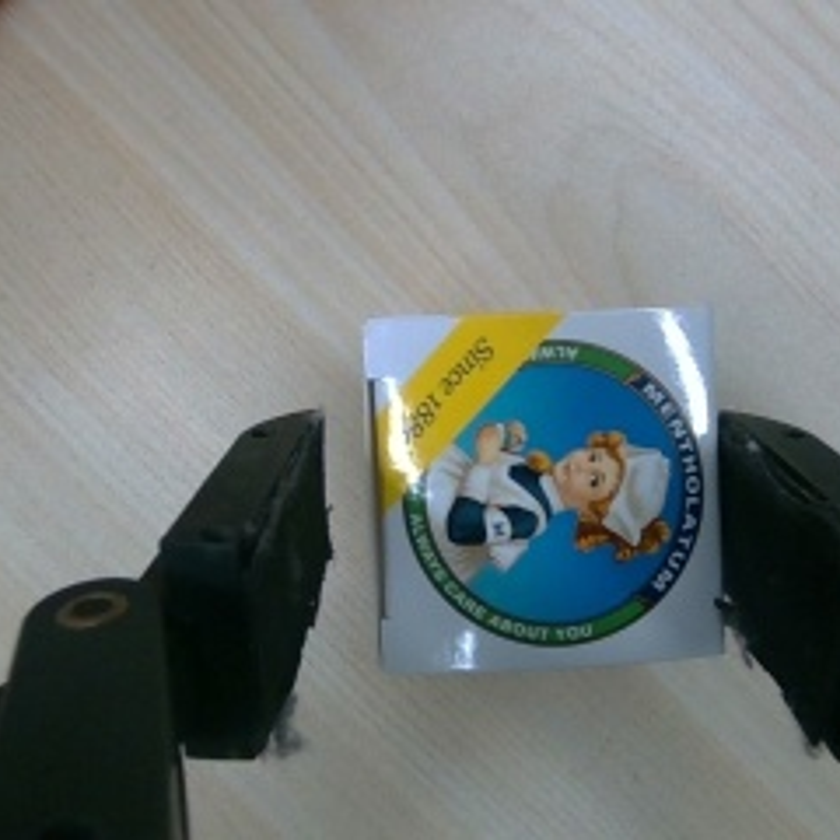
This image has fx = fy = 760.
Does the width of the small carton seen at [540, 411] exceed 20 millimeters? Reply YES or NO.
YES

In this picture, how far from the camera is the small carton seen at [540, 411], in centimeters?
9.2 centimeters

